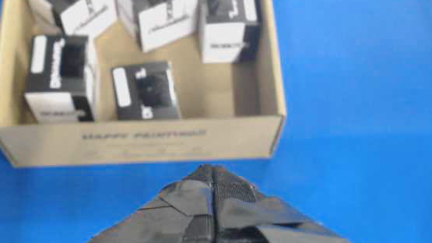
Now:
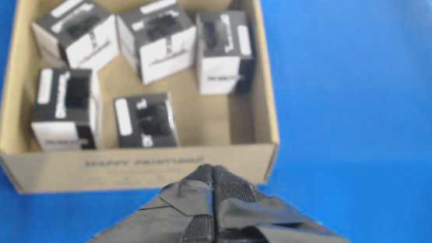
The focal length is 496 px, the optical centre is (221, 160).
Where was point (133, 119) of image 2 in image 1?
[132, 90]
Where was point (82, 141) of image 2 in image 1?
[79, 112]
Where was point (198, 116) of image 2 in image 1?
[201, 86]
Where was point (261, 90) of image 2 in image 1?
[267, 59]
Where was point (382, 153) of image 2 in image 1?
[393, 125]
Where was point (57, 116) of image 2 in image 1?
[52, 86]
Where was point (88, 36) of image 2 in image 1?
[84, 0]
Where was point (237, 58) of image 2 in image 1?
[242, 24]
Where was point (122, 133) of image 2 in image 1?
[121, 104]
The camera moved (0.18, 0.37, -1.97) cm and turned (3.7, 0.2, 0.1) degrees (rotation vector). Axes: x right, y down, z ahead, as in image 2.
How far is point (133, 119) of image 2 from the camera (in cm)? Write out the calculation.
Same point in image 1: (132, 90)
Lens distortion: small
Corrected for the turn = (132, 90) rotated by (-3.7, -0.2, -0.1) degrees = (131, 123)
Shift in y = 123 − 119 = 4 px, too small to triangulate
Estimated depth ≈ 42.8 cm
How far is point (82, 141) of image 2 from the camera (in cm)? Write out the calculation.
Same point in image 1: (79, 112)
Lens distortion: small
Corrected for the turn = (79, 112) rotated by (-3.7, -0.2, -0.1) degrees = (78, 144)
Shift in x = 78 − 82 = -4 px, too small to triangulate
Estimated depth ≈ 43.5 cm
